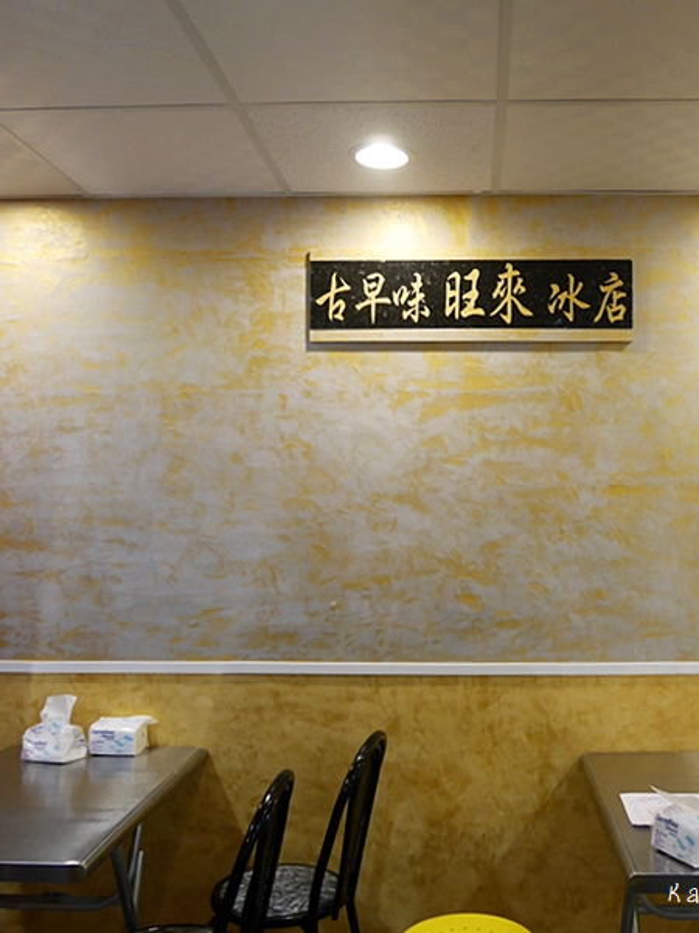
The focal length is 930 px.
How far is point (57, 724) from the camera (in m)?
2.524
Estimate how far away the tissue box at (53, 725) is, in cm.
257.4
